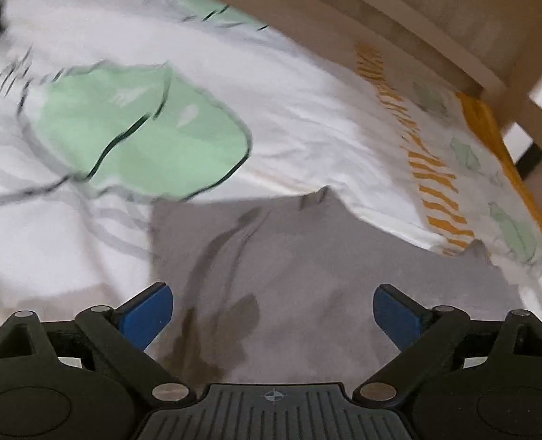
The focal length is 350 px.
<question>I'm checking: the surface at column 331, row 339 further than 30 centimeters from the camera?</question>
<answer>no</answer>
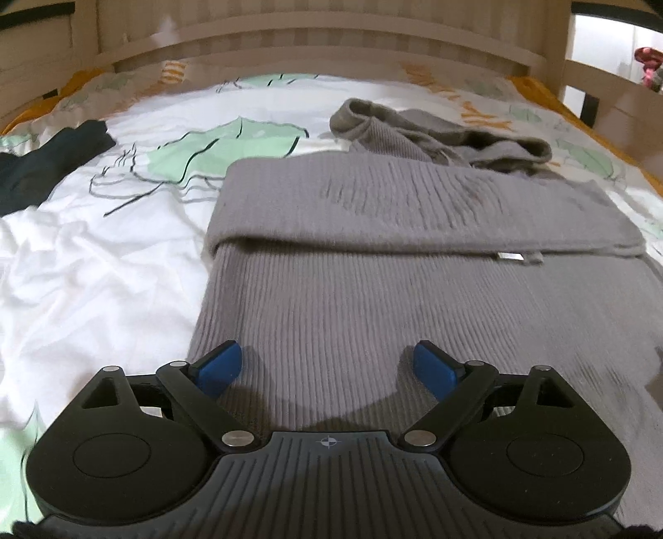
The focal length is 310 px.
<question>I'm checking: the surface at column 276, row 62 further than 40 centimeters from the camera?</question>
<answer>yes</answer>
